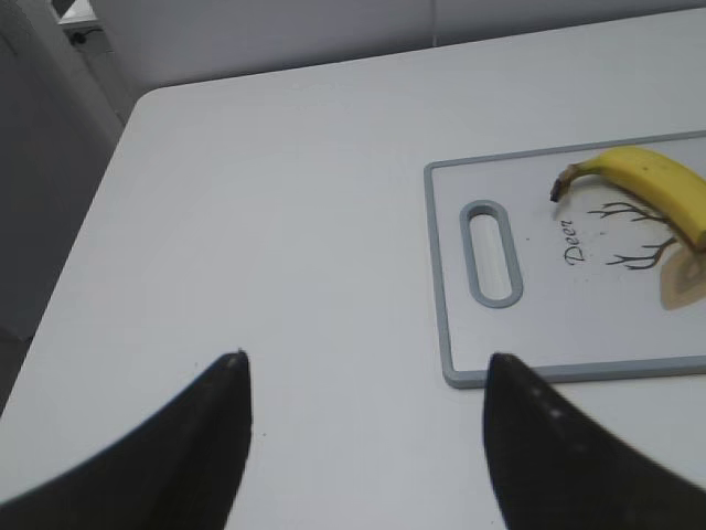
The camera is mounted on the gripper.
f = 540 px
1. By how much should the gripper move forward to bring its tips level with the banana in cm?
33.0 centimeters.
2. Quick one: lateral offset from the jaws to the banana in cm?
22.6 centimeters to the right.
